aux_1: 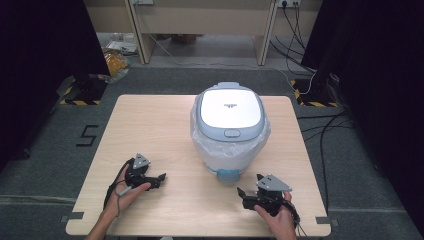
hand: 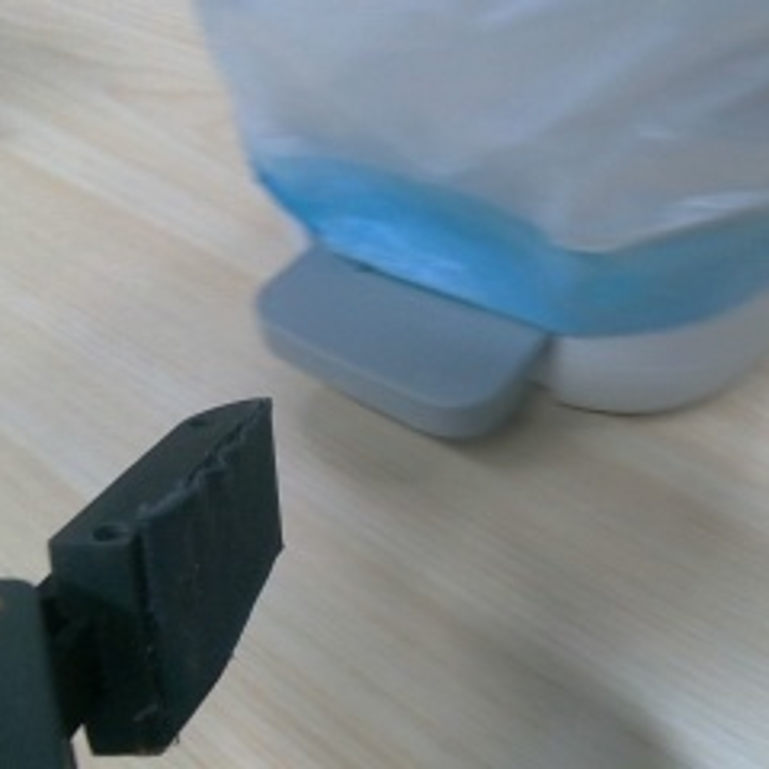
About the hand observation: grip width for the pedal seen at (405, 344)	0.031 m
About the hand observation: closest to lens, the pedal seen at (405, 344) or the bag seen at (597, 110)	The bag
